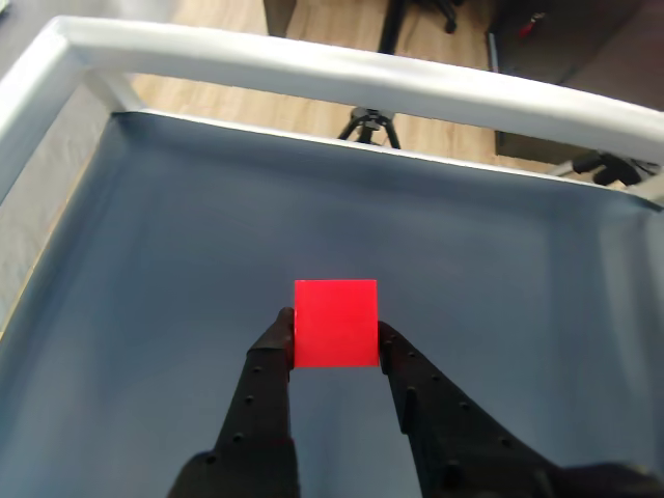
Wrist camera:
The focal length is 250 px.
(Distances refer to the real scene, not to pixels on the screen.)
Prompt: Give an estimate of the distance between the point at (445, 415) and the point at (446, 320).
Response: 0.182 m.

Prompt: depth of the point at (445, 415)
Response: 0.070 m.

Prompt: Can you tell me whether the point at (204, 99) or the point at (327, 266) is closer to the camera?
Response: The point at (327, 266).

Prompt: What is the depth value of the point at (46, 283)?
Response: 0.229 m.

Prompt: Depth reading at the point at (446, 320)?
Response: 0.234 m.

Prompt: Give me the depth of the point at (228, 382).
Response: 0.212 m.

